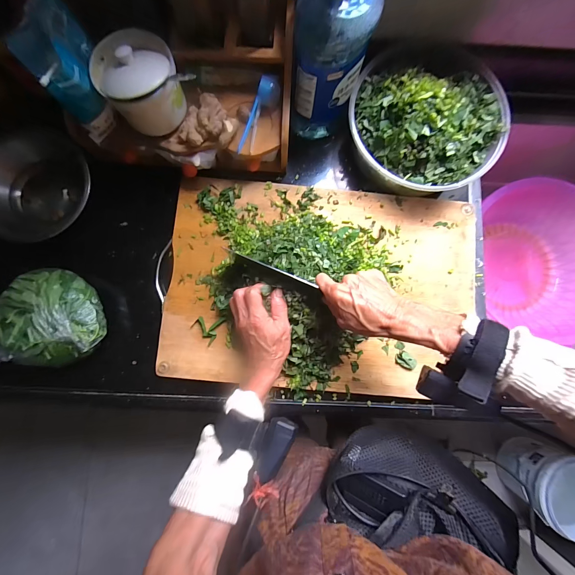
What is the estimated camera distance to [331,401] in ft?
1.49

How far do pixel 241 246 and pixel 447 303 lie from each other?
0.34 meters

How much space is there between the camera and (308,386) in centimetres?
43.7

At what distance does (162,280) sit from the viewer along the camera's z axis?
1.561 feet

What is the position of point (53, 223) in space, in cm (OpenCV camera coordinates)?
(-37.8, -10.4, 45.8)

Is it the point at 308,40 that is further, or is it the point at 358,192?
the point at 358,192

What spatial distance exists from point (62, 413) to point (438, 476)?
1.81 m

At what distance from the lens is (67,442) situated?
1.48m

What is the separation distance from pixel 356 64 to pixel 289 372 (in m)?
0.45

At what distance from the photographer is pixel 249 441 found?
0.34 metres

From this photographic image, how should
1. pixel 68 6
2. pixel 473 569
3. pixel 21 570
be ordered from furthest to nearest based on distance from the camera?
1. pixel 21 570
2. pixel 68 6
3. pixel 473 569

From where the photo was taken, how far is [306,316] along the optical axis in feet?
1.29

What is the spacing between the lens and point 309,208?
472 mm

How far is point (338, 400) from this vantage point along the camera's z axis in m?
0.45

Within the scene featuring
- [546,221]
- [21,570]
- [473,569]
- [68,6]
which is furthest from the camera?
[21,570]

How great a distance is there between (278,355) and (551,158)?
0.97 m

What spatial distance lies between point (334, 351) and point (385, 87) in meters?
0.41

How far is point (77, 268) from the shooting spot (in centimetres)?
47.5

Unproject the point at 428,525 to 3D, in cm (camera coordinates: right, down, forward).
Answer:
(15.0, 25.4, 30.3)

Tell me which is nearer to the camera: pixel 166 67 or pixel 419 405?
pixel 166 67

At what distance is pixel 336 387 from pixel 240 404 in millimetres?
163

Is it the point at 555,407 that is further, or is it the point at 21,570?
the point at 21,570

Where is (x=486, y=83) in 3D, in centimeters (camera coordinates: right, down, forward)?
(30.8, -31.6, 44.0)
